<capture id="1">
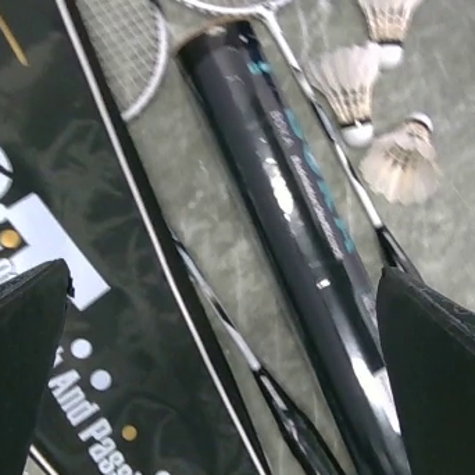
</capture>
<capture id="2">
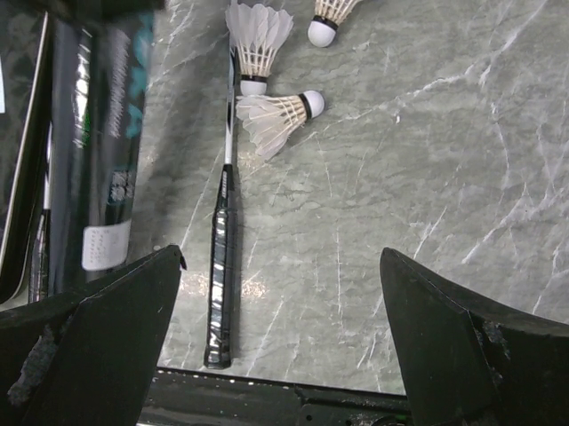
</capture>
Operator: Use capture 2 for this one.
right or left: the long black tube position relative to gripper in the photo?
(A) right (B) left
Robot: (B) left
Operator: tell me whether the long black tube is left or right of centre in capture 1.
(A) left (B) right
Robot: (B) right
